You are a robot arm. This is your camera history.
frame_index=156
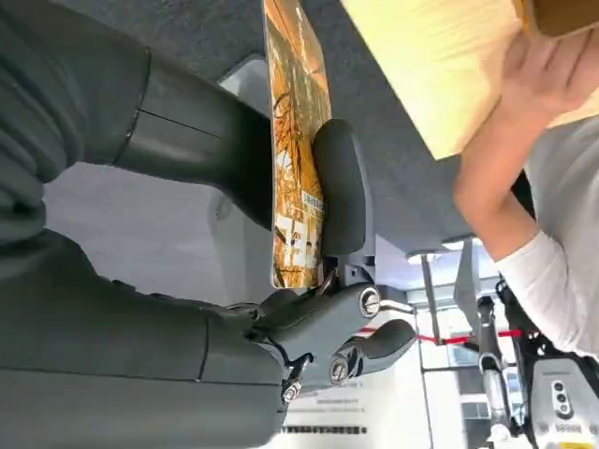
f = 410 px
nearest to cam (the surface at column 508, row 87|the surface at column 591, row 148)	The surface at column 508, row 87.
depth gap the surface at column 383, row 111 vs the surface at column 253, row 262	0.504 m.
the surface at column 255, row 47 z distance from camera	1.353 m.
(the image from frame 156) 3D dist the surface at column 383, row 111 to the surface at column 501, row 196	1.211 m.
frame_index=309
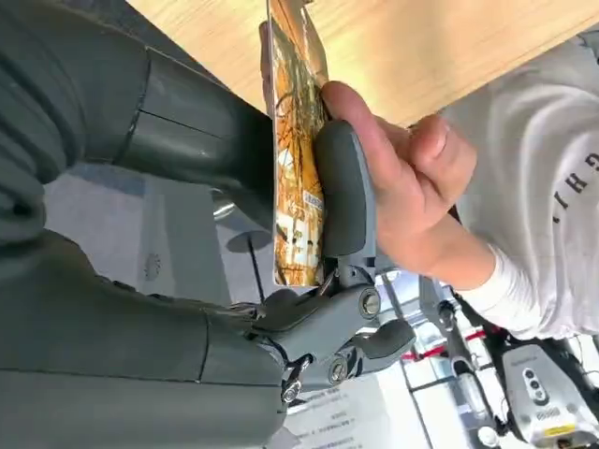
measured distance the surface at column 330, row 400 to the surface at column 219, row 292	3.787 m.
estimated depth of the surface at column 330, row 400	4.568 m.
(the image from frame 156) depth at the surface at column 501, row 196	0.593 m.
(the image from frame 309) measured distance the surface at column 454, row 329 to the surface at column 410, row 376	3.191 m.
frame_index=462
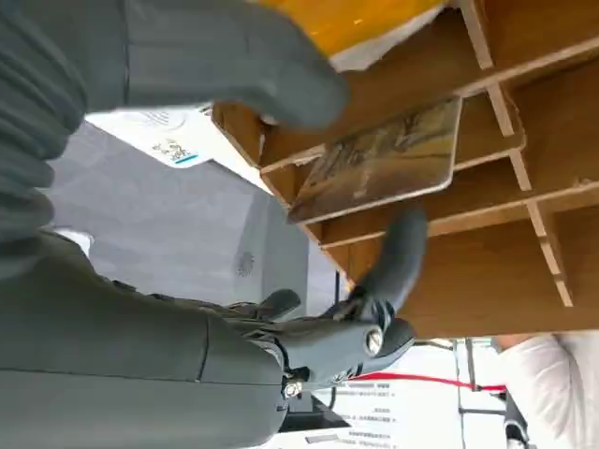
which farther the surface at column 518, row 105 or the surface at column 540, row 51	The surface at column 518, row 105.
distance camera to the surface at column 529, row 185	0.143 m.
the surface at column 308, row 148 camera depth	0.162 m.
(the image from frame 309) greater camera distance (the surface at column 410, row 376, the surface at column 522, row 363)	The surface at column 410, row 376.
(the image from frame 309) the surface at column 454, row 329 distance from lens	1.789 m.
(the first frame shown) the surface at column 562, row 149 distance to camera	0.720 m.
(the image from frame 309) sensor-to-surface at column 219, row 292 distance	1.290 m.
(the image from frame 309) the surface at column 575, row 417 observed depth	1.377 m.
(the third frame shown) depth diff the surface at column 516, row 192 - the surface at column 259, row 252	-1.205 m.
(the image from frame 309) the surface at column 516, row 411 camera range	1.508 m.
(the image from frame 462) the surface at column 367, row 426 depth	4.511 m.
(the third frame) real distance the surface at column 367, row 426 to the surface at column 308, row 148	4.988 m.
